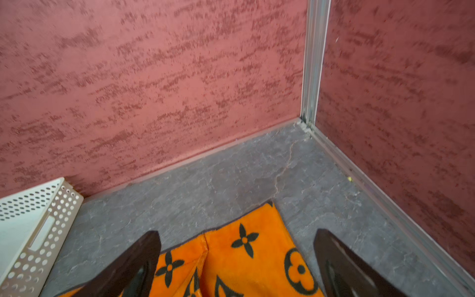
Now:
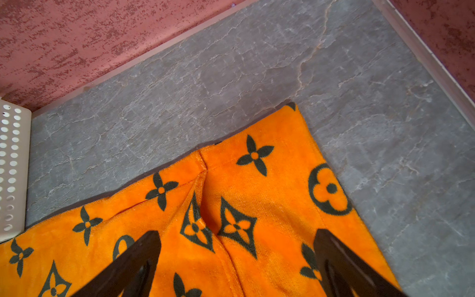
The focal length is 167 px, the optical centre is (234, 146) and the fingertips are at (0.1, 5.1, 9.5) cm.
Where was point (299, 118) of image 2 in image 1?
[276, 213]
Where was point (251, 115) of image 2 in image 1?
[244, 209]
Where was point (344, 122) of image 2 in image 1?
[307, 217]
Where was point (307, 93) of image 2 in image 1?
[281, 196]
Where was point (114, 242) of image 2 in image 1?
out of view
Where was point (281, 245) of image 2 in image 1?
out of view
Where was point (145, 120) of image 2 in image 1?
[167, 209]
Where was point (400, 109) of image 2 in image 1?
[342, 210]
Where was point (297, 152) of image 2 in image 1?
[275, 238]
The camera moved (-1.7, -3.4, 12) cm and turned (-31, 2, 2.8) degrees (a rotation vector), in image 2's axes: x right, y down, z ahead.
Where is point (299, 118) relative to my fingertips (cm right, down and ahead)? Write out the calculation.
Same point in image 1: (276, 213)
Lens distortion: small
With the camera's turn undone = (276, 213) rotated by (31, -2, -2.8) degrees = (268, 117)
Shift in x = 268 - 299 = -31 px
Pixels from centre = 268 - 234 = 34 px
Depth = (focal length * move right - pixels from centre * move ahead) / shift = (167 * (-1.7) - 34 * 12) / (-31) = (-283.9 - 408) / (-31) = -691.9 / (-31) = 22.3 cm
Right of the camera ~ 8.7 cm
Down from the camera ~ -3.5 cm
Offset = (right, down, depth) - fingertips = (8.7, -3.5, 22.3) - (0.1, 5.1, 9.5) = (8.6, -8.6, 12.8) cm
Would the fingertips close on that exact spot? no
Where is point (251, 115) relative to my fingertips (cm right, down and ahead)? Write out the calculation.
Same point in image 1: (244, 209)
Lens distortion: small
With the camera's turn undone = (244, 209) rotated by (31, -2, -2.8) degrees = (238, 115)
Shift in x = 238 - 251 = -13 px
Pixels from centre = 238 - 234 = 4 px
Depth = (focal length * move right - pixels from centre * move ahead) / shift = (167 * (-1.7) - 4 * 12) / (-13) = (-283.9 - 48) / (-13) = -331.9 / (-13) = 25.5 cm
Right of the camera ~ 2.7 cm
Down from the camera ~ -4.4 cm
Offset = (right, down, depth) - fingertips = (2.7, -4.4, 25.5) - (0.1, 5.1, 9.5) = (2.6, -9.5, 16.0) cm
Would the fingertips close on that exact spot? no
